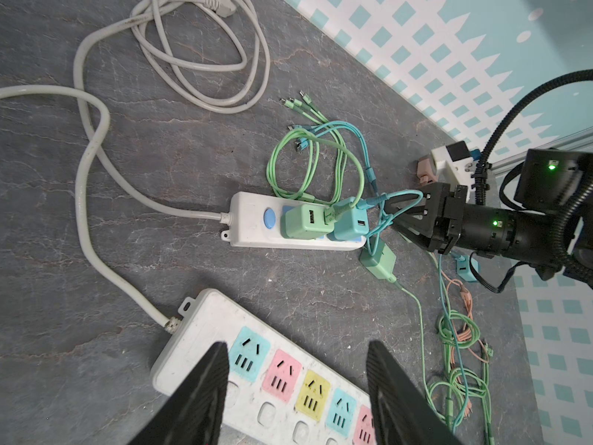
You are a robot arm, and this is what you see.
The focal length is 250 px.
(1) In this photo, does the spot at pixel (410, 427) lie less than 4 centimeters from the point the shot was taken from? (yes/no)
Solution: No
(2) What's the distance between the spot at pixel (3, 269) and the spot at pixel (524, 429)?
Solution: 85.8 centimeters
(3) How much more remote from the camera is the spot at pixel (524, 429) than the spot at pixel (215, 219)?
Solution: 26.6 centimeters
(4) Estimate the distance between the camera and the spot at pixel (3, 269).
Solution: 17.8 centimeters
